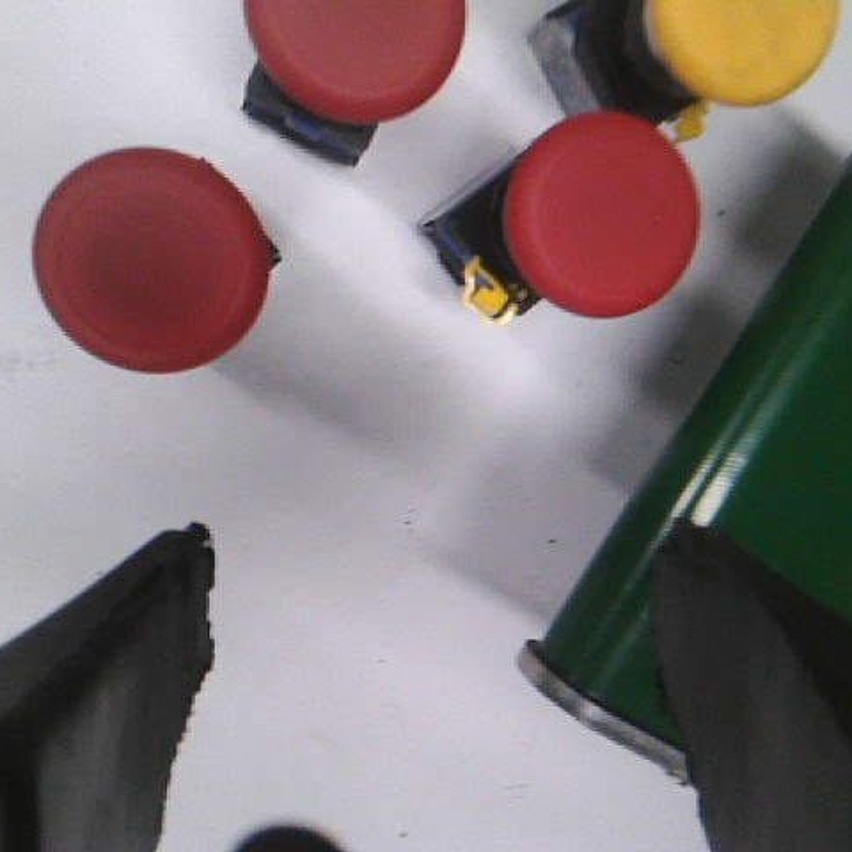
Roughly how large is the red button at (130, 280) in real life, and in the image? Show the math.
Physical size ≈ 3.7 cm
Edge pixels: (73, 338), (228, 183)
Size in pixels = √((228 - 73)² + (338 - 183)²) = 219 px
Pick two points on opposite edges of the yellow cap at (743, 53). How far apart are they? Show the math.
Physical size ≈ 3.2 cm
Edge pixels: (659, 53), (824, 53)
Size in pixels = 824 - 659 = 165 px
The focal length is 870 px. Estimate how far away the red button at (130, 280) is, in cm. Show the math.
Distance from the camera = focal length × physical size / size in pixels = 870 × 3.7 / 219 = 14.7 cm
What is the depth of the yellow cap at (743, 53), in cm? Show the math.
Distance from the camera = focal length × physical size / size in pixels = 870 × 3.2 / 165 = 16.9 cm
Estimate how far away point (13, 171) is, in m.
0.211
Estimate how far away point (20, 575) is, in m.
0.227
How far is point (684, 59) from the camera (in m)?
0.164
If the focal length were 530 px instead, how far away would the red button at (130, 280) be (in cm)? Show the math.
Distance from the camera = focal length × physical size / size in pixels = 530 × 3.7 / 219 = 9.0 cm
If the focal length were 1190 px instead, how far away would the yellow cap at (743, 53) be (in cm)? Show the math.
Distance from the camera = focal length × physical size / size in pixels = 1190 × 3.2 / 165 = 23.1 cm
